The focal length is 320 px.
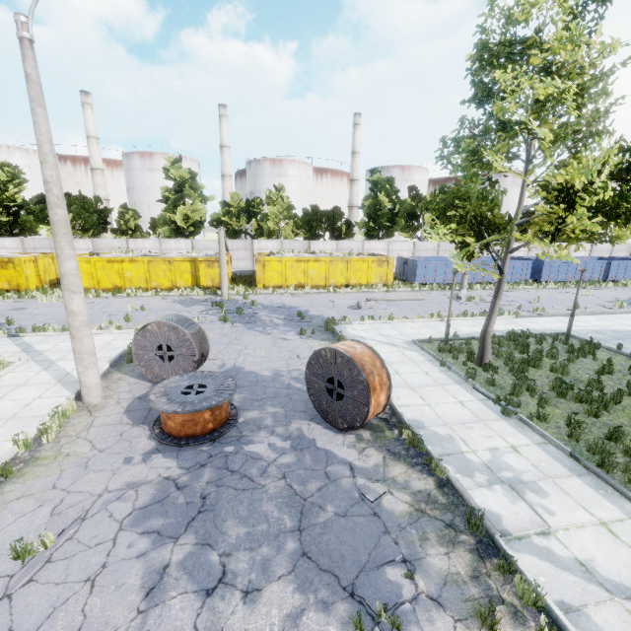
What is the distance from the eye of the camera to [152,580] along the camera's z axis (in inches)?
174

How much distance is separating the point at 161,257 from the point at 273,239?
13162 mm

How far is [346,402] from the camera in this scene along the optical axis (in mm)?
7449

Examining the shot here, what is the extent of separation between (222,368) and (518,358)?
37.2 feet

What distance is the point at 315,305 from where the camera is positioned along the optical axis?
2077 cm

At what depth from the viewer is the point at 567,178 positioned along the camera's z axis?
29.3 ft

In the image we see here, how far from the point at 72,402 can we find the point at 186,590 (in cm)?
625

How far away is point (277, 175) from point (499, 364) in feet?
181

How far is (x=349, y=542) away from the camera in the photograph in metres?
4.98

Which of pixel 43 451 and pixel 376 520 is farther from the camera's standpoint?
pixel 43 451

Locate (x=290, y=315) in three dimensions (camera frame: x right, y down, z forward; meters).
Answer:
(-1.45, -0.03, 18.14)

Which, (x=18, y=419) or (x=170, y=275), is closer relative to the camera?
(x=18, y=419)

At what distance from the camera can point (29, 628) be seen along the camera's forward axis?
3867 mm

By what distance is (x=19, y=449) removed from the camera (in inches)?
272

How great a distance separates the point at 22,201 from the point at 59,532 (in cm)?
3554

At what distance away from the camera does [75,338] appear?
8227 mm

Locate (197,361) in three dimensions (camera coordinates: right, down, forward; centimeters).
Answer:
(-359, 140, 962)

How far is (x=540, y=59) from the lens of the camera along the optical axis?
853 centimetres

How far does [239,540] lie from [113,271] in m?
24.2

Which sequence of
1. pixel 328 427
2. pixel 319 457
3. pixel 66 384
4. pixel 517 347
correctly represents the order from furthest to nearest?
pixel 517 347 > pixel 66 384 > pixel 328 427 > pixel 319 457

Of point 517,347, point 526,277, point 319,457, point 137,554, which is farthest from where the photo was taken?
point 526,277

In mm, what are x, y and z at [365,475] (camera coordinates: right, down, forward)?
(1003, 3227, 6355)

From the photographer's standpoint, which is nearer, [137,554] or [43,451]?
[137,554]
